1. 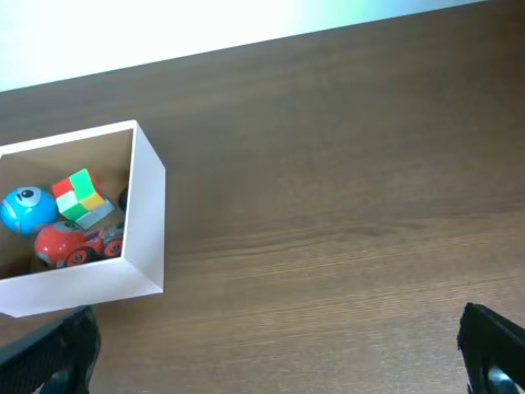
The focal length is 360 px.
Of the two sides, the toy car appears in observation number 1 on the left.
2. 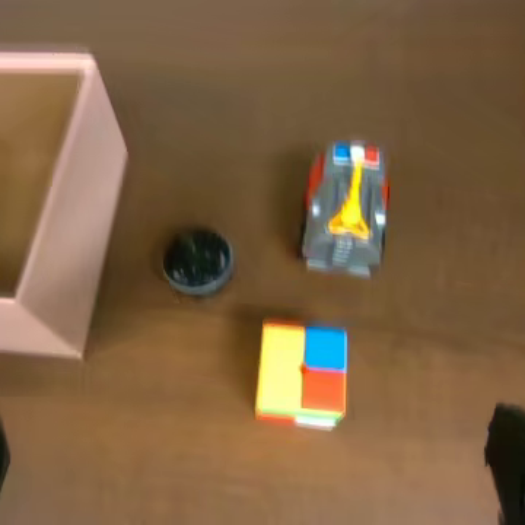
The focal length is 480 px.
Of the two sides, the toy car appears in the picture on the right.
